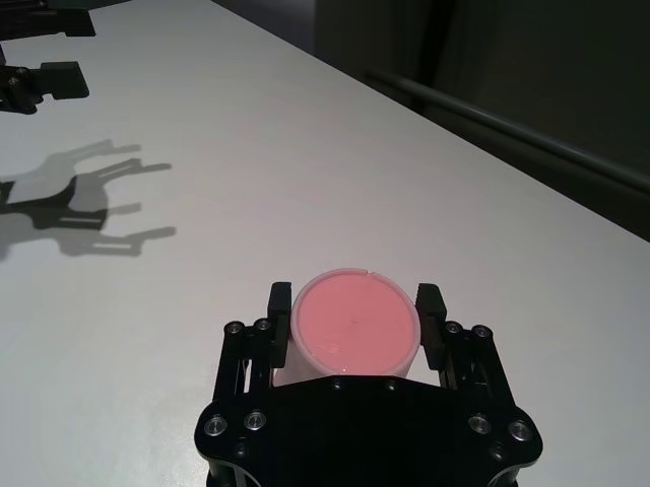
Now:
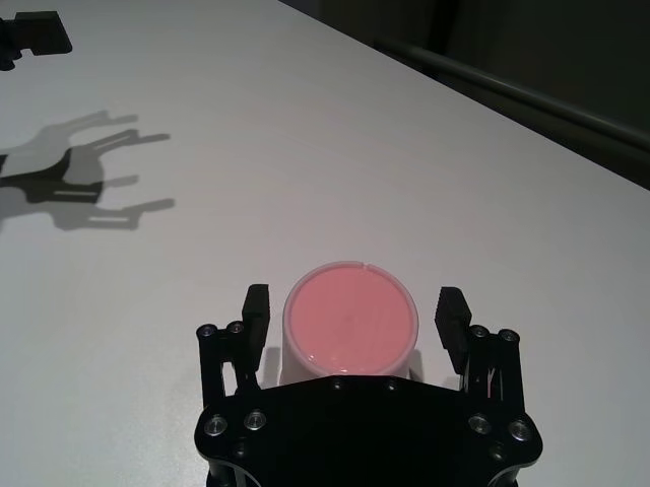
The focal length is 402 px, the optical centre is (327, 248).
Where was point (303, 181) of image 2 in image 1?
[297, 211]
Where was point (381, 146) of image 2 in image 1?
[371, 179]
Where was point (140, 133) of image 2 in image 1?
[143, 162]
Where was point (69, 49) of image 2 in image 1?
[86, 94]
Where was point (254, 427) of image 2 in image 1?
on the gripper
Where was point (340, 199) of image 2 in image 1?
[333, 229]
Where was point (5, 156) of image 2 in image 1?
[13, 183]
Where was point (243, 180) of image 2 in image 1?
[241, 209]
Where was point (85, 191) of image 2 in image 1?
[90, 218]
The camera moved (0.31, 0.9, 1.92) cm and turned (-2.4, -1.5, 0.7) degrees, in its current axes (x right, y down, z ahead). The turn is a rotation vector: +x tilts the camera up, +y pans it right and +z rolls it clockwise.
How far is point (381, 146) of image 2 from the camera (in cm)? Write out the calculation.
Match in image 1: (371, 179)
Lens distortion: small
Without the rotation = (371, 179) rotated by (2.4, 1.5, -0.7) degrees = (381, 161)
Disparity in y = 161 - 146 = 15 px
Pixels from centre = 161 - 248 = -87 px
Depth = (focal length * move down - pixels from centre * move ahead) / disparity = (402 * 0.9 - (-87) * 1.92) / 15 = (361.8 - (-167.04)) / 15 = 528.84 / 15 = 35.3 cm
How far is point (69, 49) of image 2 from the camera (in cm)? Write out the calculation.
Match in image 1: (86, 94)
Lens distortion: small
Without the rotation = (86, 94) rotated by (2.4, 1.5, -0.7) degrees = (94, 80)
Disparity in y = 80 - 49 = 31 px
Pixels from centre = 80 - 248 = -168 px
Depth = (focal length * move down - pixels from centre * move ahead) / disparity = (402 * 0.9 - (-168) * 1.92) / 31 = (361.8 - (-322.56)) / 31 = 684.36 / 31 = 22.1 cm
